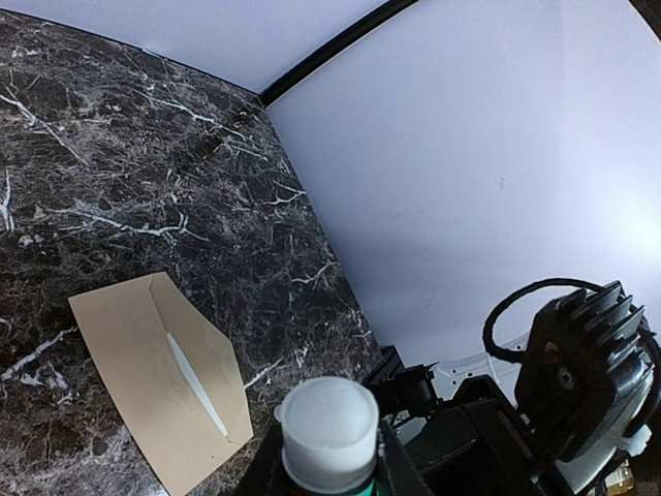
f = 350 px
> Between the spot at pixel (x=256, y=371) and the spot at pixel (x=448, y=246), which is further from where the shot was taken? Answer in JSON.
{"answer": "spot at pixel (x=448, y=246)"}
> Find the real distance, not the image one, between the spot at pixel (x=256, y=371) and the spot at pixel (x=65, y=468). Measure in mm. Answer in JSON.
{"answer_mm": 271}
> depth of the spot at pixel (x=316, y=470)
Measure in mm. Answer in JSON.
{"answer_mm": 64}
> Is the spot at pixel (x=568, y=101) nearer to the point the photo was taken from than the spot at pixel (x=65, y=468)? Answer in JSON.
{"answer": false}
